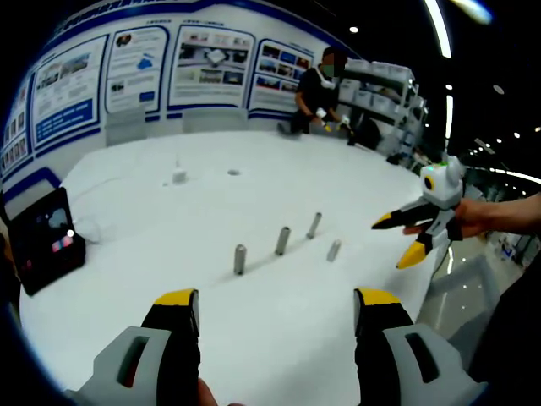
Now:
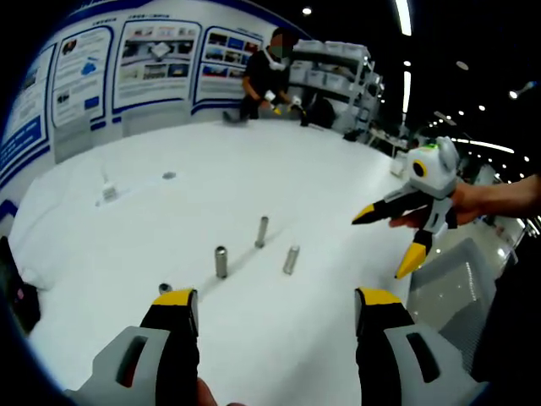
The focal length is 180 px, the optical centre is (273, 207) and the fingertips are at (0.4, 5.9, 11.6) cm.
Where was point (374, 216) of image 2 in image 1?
[391, 223]
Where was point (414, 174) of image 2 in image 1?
[425, 188]
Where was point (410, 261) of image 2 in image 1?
[409, 256]
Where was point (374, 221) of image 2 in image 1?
[390, 227]
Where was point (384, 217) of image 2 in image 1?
[398, 225]
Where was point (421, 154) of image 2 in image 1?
[430, 170]
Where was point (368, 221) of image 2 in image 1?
[385, 227]
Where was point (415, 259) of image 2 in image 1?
[413, 254]
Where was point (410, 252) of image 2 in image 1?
[410, 249]
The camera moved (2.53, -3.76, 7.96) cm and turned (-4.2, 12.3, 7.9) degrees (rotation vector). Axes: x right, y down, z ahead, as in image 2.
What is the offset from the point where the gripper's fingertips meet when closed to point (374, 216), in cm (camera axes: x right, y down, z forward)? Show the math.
In image 1: (391, 223)
Lens distortion: too large to triangulate
Depth by eye: about 26.2 cm
Right of the camera: about 16.7 cm
Down from the camera: about 1.6 cm
From the fingertips = (right, down, depth) - fingertips = (16.7, 1.6, 26.2) - (0.4, 5.9, 11.6) = (16.3, -4.3, 14.6) cm
Between the fingers? no
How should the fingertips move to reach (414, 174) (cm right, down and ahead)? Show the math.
In image 1: (425, 188)
Lens distortion: too large to triangulate
Depth by eye: about 19.6 cm
Right of the camera: about 20.3 cm
Down from the camera: about -4.7 cm
From the fingertips = (right, down, depth) - fingertips = (20.3, -4.7, 19.6) - (0.4, 5.9, 11.6) = (19.9, -10.6, 8.0) cm
Between the fingers? no
